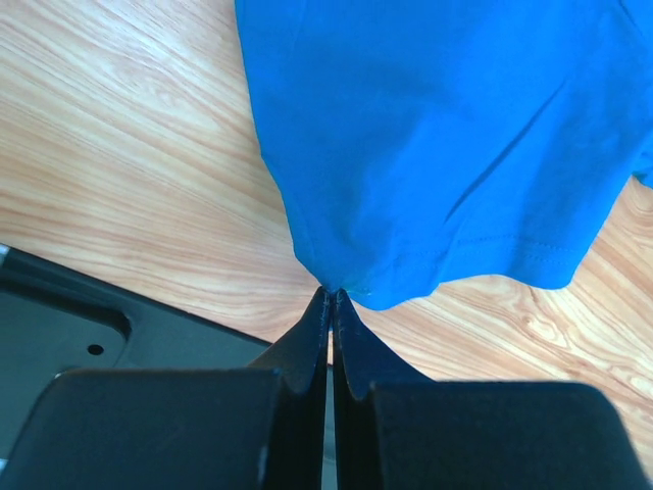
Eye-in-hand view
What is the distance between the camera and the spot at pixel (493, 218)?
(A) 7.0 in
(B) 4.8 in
(A) 7.0 in
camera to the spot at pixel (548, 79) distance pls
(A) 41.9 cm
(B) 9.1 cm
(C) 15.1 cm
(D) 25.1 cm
(C) 15.1 cm
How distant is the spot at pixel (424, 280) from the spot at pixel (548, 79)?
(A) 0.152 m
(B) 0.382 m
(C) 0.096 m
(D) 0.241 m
(C) 0.096 m
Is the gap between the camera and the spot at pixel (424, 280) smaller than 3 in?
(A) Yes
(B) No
(B) No
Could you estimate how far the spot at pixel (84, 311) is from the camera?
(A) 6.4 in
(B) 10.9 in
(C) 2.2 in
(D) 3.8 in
(A) 6.4 in
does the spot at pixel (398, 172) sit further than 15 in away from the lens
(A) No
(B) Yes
(A) No
